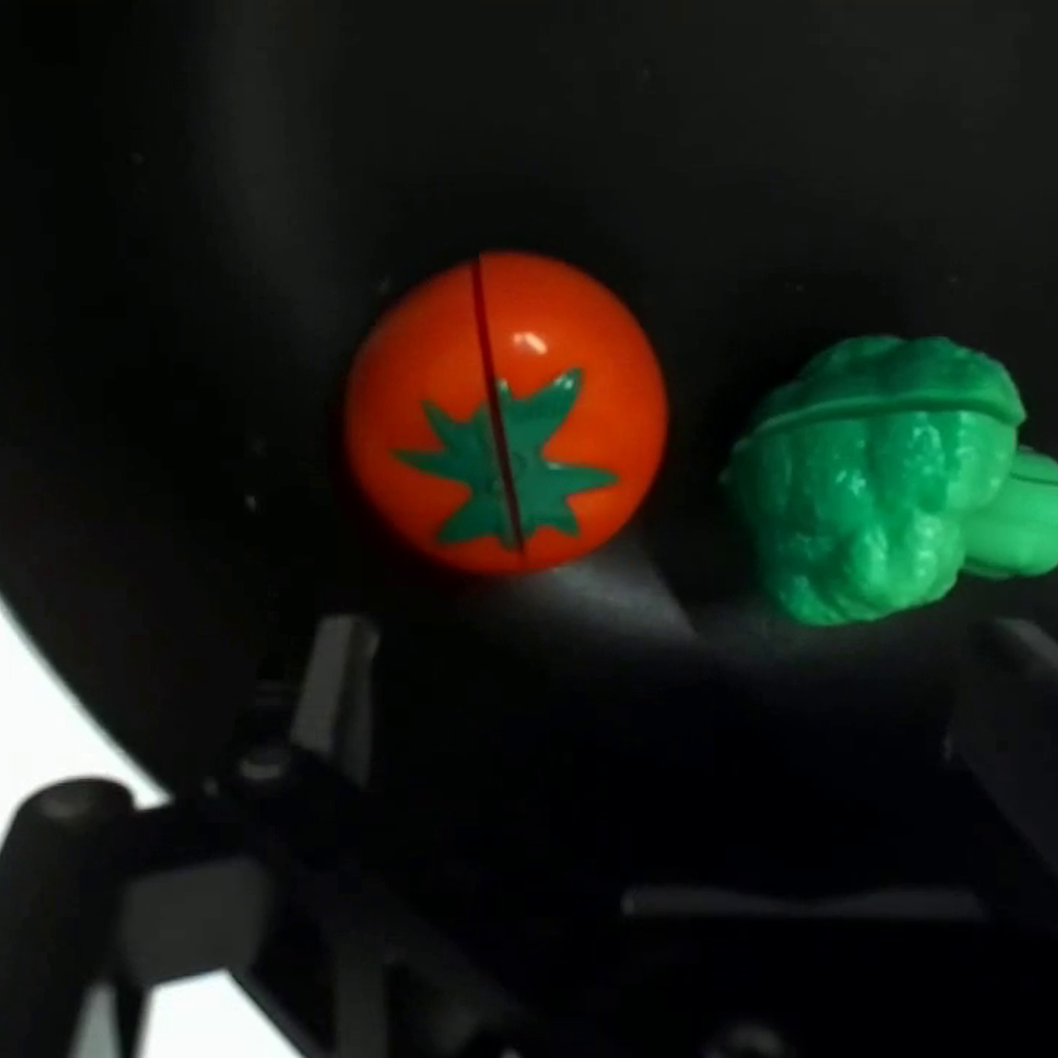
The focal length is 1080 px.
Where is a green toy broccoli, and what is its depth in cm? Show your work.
Position in the image: (889, 490)
Edges: (740, 512), (1015, 438)
Span in the image = sqrt((1015 - 740)^2 + (512 - 438)^2) = 285 px
Physical span: about 4.8 cm
Distance from the camera = focal length * physical span / span in the image = 1080 * 4.8 / 285 = 18.2 cm
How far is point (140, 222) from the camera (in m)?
0.184
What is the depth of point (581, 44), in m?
0.197
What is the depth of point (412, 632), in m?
0.215
